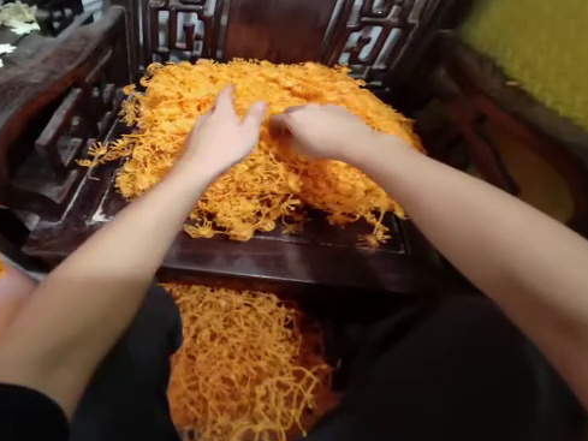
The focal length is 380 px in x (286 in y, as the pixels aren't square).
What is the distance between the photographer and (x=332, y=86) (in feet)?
1.92

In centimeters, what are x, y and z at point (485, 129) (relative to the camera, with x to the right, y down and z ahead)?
(24.8, -16.6, 56.7)

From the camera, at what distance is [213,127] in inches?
14.03

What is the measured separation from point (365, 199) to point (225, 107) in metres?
0.27

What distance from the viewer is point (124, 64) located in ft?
2.02

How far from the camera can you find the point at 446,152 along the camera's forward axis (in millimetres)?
663

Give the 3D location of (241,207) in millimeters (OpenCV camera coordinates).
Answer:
(-71, -23, 512)

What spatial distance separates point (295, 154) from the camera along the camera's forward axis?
498mm

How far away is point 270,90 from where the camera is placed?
1.729 ft

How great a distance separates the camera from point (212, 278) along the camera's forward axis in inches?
25.96

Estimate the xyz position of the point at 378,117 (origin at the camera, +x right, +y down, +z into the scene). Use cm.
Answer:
(12.7, -20.9, 60.3)

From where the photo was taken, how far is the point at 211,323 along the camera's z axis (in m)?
0.58

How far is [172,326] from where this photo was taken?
1.275ft
